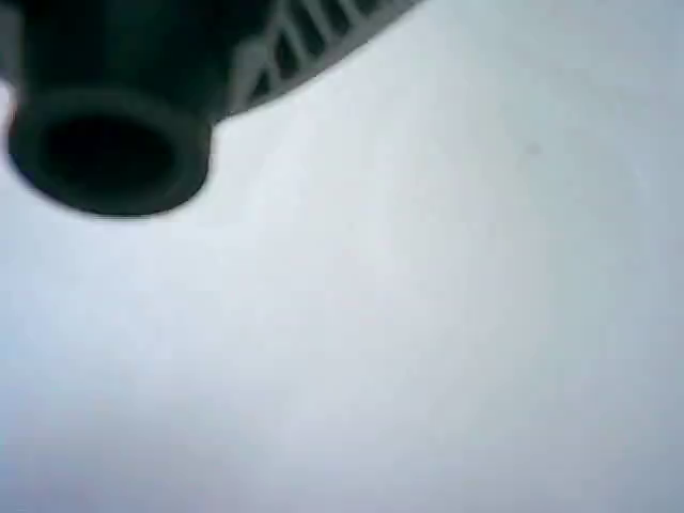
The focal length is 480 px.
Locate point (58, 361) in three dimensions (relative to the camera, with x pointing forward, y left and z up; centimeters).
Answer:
(20.5, 12.5, -4.4)

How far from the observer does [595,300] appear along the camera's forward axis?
0.596 feet

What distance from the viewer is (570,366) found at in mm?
196

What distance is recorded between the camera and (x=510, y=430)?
8.41 inches

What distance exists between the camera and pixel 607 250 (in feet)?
0.564

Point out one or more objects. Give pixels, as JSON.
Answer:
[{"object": "black sleeve", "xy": [106, 151]}]

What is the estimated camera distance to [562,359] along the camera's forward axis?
0.640ft

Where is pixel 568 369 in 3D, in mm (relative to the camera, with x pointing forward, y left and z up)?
(197, -87, -46)

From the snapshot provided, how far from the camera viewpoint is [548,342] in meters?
0.191

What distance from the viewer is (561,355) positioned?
19.4 centimetres

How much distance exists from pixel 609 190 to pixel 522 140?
0.036 meters

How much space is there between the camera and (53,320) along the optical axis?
0.195m
